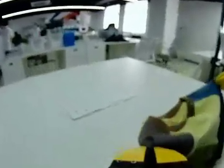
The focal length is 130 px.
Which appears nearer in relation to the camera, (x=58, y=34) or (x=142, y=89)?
(x=142, y=89)

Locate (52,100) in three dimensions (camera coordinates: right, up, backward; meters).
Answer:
(-0.265, -0.067, -0.543)

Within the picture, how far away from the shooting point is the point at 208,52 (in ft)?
6.957

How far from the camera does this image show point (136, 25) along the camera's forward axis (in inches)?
204.31

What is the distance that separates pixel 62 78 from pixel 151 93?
1.735ft

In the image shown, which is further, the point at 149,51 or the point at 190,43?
the point at 190,43

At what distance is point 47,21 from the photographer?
523.7 cm

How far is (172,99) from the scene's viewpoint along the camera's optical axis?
524 mm

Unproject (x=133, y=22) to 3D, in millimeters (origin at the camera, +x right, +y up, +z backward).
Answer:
(800, 2637, -5285)

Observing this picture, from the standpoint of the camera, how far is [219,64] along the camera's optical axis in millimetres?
655

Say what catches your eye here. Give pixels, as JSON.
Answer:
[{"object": "white table", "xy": [23, 131]}, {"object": "yellow garment", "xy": [200, 122]}]

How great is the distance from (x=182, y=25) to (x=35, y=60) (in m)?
5.268

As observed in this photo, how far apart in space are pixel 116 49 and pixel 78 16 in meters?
3.602

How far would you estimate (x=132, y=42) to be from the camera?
275.0 cm

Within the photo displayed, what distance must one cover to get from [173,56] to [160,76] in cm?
294.7

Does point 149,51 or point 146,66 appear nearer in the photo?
point 146,66

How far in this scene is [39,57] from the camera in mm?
4094

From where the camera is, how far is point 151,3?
3954mm
